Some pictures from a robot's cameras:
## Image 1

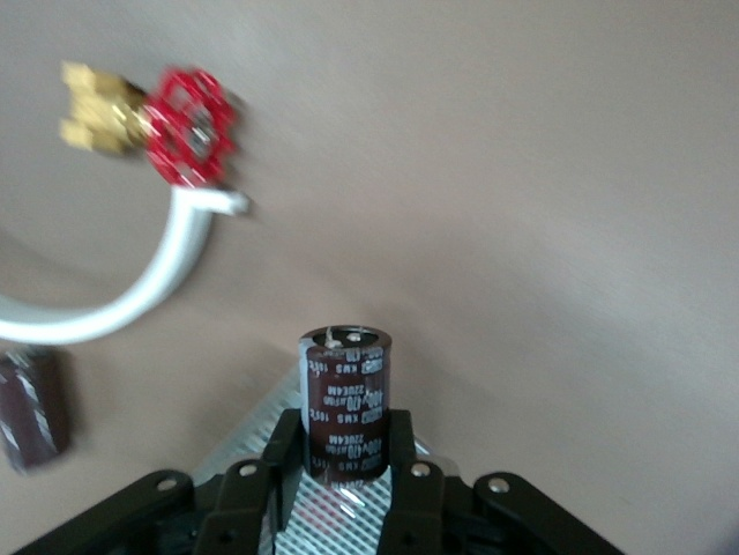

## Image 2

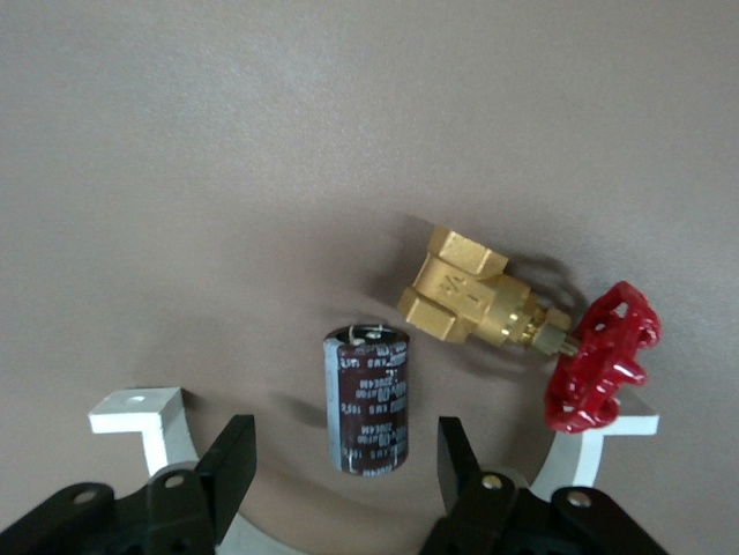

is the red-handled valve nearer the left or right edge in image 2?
right
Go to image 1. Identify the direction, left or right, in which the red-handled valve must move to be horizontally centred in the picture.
right
